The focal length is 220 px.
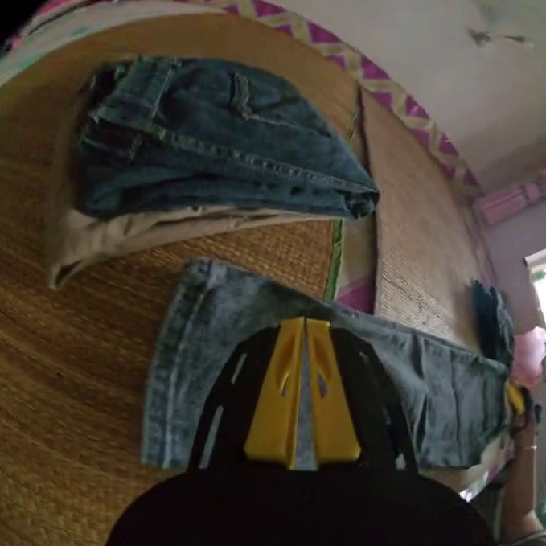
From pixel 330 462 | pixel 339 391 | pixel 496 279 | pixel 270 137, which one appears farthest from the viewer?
pixel 496 279

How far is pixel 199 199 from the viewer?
8.42 inches

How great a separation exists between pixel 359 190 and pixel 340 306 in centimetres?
18.0

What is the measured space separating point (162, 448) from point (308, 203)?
0.30 m

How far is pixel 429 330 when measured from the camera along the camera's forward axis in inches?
16.12

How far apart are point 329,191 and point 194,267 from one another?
213 millimetres

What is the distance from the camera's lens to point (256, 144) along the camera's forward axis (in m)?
0.23

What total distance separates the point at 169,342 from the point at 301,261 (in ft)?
0.60

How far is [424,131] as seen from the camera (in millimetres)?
1298

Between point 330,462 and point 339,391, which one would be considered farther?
point 339,391

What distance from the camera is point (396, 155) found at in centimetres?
77.0

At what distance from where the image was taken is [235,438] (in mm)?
58

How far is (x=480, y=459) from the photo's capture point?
0.28 metres

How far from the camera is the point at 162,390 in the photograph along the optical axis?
14.3 cm

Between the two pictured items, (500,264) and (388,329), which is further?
(500,264)

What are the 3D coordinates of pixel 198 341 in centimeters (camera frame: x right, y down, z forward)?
(-6.2, 5.3, 17.5)

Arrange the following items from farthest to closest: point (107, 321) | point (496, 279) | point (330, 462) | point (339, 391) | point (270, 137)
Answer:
1. point (496, 279)
2. point (270, 137)
3. point (107, 321)
4. point (339, 391)
5. point (330, 462)

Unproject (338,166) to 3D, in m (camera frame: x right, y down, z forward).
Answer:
(0.084, -0.150, 0.292)

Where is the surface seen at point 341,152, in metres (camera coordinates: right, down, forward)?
(0.092, -0.180, 0.302)

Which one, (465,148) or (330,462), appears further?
(465,148)

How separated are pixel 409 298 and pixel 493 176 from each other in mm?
2042

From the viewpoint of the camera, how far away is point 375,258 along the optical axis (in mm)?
402

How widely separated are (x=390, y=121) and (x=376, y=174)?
0.85 meters
